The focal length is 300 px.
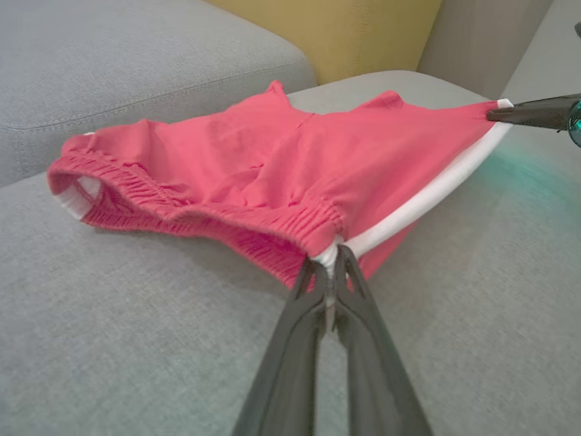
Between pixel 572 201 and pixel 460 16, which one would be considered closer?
pixel 572 201

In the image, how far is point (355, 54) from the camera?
61.8 centimetres

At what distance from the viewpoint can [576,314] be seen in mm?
178

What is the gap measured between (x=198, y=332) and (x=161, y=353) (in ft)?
0.060

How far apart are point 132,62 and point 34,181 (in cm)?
27.4

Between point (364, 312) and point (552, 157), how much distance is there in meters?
0.415

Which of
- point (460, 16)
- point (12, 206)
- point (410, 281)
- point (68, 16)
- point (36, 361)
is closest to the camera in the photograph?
point (36, 361)

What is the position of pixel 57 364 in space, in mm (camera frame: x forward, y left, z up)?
(140, 105, -67)

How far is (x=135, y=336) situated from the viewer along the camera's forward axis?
15.0 cm

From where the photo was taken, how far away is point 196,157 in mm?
211

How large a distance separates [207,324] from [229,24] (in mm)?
639

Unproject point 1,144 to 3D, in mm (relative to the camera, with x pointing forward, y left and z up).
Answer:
(365, 327, 83)

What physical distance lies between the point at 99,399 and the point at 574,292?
11.90 inches

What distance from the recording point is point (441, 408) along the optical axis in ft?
0.433

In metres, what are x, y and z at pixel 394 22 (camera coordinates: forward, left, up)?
(0.600, -0.215, 0.407)

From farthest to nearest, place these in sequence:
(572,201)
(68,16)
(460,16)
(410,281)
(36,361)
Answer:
(460,16) > (68,16) > (572,201) > (410,281) > (36,361)

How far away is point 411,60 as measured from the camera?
2.403ft

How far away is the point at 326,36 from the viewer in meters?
0.626

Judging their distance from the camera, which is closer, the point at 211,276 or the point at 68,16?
the point at 211,276

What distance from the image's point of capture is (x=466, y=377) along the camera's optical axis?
14.2 cm

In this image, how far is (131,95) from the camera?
41.8 centimetres

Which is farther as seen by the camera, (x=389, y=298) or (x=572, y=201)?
(x=572, y=201)

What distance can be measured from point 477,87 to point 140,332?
2.909ft
